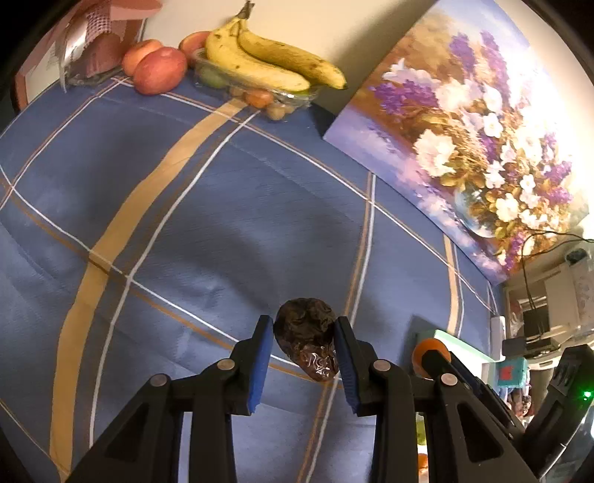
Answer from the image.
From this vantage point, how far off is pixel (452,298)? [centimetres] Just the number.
31
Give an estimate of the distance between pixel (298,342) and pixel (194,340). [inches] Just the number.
4
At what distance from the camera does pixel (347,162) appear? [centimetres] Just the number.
30
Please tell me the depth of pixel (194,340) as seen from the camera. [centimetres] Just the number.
15
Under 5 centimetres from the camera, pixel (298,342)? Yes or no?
no
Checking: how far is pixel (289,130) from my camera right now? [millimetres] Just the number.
275
